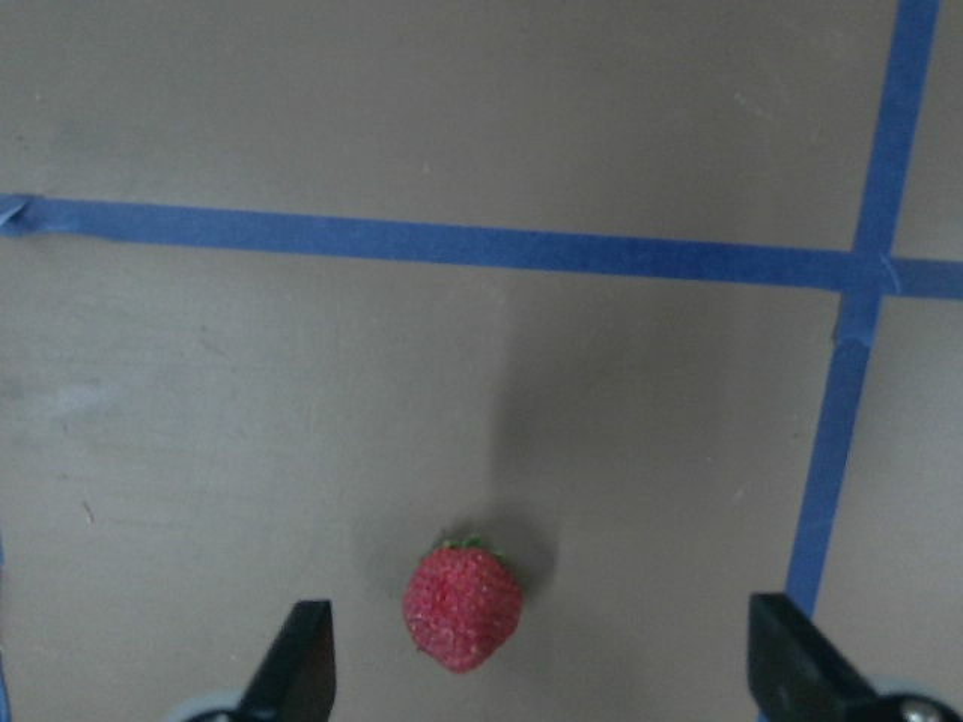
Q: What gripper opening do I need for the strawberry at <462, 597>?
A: About 3.0 centimetres.
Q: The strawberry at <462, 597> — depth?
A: About 17.6 centimetres.
